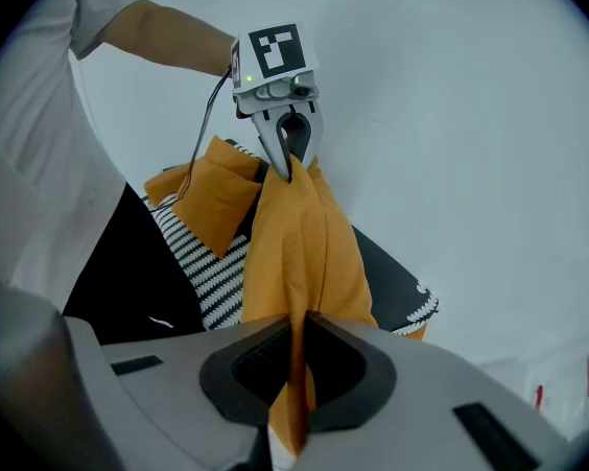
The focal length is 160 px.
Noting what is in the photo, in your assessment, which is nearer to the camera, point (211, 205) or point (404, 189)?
point (404, 189)

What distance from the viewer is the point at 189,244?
2.581 feet

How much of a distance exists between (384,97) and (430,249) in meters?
0.499

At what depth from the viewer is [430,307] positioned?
1.465 ft

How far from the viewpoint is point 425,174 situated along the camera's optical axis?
1.131ft

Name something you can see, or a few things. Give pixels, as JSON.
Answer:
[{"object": "fabric", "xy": [300, 265]}]

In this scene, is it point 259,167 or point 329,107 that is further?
point 259,167

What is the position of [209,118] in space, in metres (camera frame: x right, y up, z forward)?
(-0.795, 1.060, 1.155)

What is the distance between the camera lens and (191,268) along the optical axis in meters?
0.714

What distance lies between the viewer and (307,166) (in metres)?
0.219

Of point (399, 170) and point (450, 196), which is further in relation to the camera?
point (399, 170)

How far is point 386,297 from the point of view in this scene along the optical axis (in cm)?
55.3

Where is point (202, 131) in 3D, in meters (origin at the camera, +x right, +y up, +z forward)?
(-0.973, 1.071, 1.336)

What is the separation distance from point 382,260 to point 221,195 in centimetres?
79.9

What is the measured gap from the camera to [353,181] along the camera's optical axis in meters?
0.542

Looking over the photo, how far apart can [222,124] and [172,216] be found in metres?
0.799

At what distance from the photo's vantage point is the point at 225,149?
891 millimetres

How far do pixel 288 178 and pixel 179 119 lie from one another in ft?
5.851
